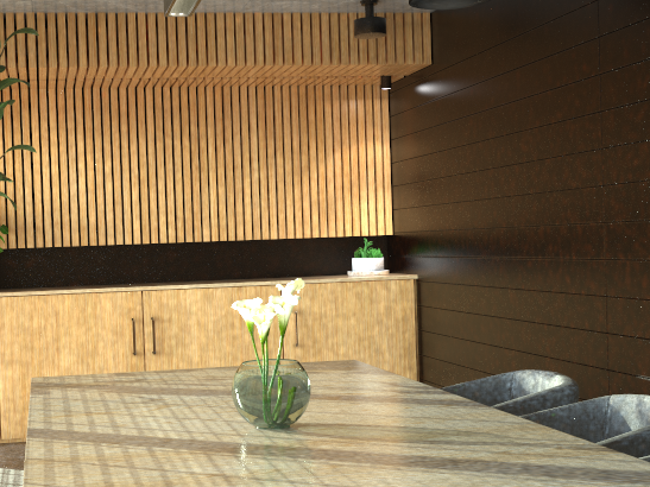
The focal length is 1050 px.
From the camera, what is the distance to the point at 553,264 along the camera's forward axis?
23.3 ft

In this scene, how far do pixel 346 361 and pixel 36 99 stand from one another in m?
4.72

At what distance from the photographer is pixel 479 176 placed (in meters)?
8.19

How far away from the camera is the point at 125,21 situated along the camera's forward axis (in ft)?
27.4

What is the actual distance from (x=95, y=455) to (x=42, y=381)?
81.5 inches

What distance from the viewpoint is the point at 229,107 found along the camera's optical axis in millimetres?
9732

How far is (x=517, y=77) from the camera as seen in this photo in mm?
7525

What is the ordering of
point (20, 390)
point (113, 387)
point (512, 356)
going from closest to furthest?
point (113, 387) < point (512, 356) < point (20, 390)

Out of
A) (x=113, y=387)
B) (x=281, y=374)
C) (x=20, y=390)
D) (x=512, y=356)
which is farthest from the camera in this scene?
(x=20, y=390)

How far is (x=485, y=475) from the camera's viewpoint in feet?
9.99

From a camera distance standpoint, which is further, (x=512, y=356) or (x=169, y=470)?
(x=512, y=356)

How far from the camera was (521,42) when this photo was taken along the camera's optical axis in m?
7.46

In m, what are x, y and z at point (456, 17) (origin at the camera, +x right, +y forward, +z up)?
(1.03, 8.51, 1.78)

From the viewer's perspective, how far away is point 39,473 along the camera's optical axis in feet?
10.4

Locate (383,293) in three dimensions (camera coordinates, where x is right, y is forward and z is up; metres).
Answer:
(0.51, 9.48, -0.45)

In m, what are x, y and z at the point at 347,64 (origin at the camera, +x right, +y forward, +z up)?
(0.18, 8.85, 1.48)

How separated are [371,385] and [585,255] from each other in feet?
7.57

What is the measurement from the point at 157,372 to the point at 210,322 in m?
3.42

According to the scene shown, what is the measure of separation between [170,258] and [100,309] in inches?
45.3

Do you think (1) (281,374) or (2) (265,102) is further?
(2) (265,102)

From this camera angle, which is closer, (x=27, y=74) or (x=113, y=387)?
(x=113, y=387)

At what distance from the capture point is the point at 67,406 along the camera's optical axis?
14.7 feet

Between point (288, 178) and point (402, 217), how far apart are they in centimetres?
112
